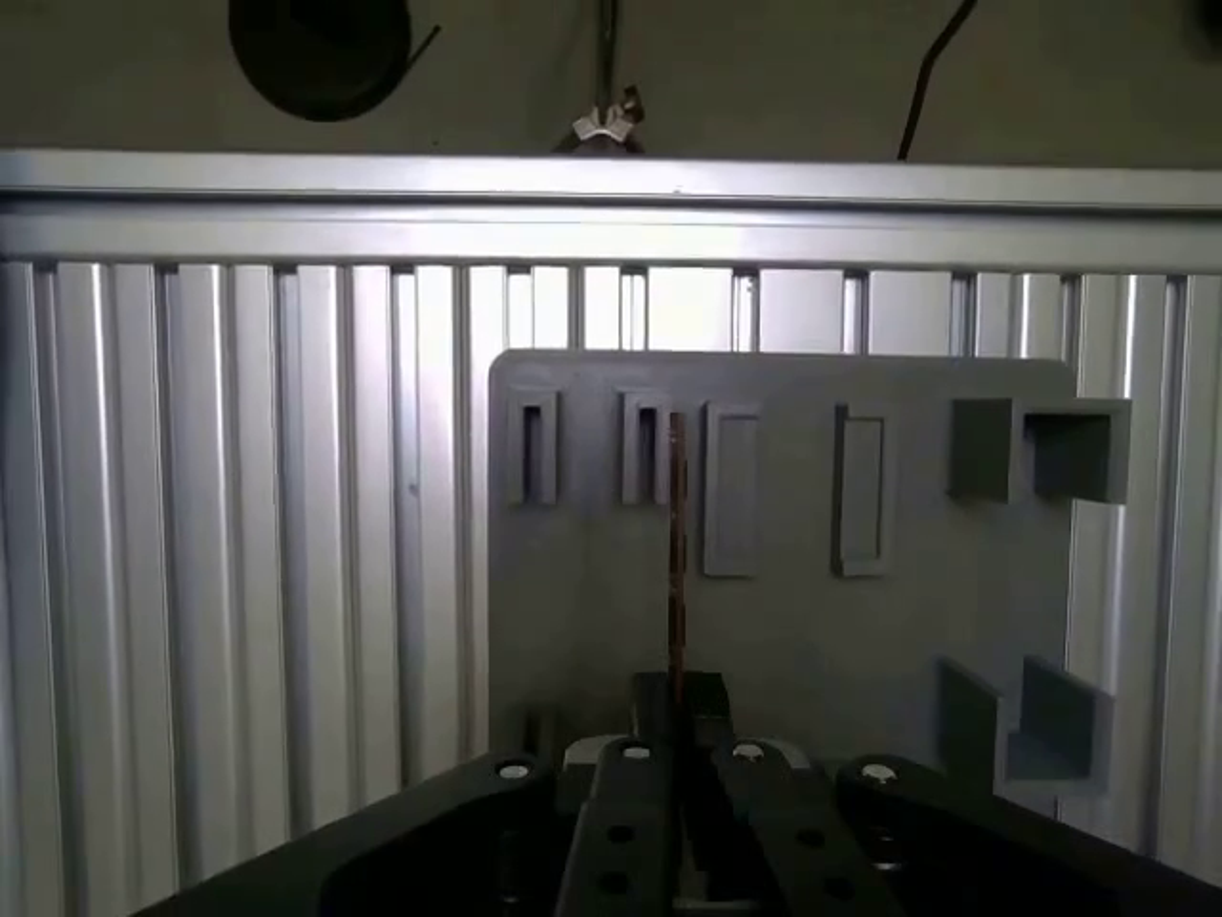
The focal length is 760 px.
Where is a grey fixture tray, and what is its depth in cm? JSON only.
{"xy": [881, 520], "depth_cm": 25.3}
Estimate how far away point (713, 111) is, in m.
1.07
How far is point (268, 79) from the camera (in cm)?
102.1
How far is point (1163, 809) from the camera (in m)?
0.28
